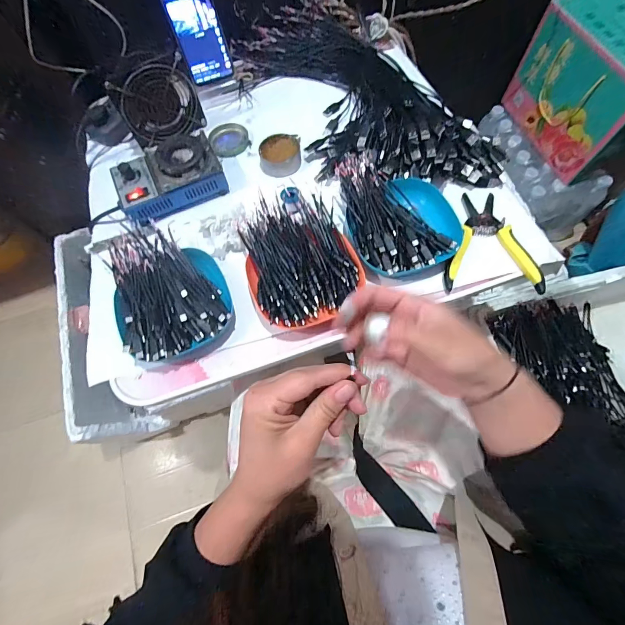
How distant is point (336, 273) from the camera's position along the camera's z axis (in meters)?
0.413

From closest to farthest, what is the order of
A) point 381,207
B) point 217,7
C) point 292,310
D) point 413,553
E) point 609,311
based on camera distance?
point 413,553
point 292,310
point 381,207
point 217,7
point 609,311

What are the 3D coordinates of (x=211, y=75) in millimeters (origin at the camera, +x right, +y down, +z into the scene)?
(-175, -409, 574)

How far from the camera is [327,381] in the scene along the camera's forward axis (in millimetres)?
248

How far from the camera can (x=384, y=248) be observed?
0.419m

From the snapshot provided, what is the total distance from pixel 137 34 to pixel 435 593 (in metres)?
0.797

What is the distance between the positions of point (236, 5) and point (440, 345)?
2.209 ft

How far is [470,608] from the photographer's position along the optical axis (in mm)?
220

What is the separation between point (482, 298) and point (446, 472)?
0.444 m

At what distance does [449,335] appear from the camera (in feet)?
0.841

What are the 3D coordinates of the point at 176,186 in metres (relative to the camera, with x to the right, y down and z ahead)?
(-0.193, -0.180, 0.476)

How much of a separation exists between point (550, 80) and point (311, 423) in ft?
3.217

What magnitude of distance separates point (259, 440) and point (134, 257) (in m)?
0.314

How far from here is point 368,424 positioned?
0.487 meters

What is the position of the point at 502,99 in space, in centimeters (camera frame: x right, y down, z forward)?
(52.3, -58.5, 91.7)

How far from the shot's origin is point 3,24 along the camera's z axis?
0.506m

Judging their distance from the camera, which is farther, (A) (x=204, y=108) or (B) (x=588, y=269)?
(B) (x=588, y=269)

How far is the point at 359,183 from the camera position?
45.1cm

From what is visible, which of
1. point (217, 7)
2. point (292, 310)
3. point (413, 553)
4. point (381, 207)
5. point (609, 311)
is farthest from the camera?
point (609, 311)

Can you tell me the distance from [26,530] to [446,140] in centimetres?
127.1

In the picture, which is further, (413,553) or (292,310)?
(292,310)

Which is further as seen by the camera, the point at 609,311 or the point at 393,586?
the point at 609,311

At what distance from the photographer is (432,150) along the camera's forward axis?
0.450 m
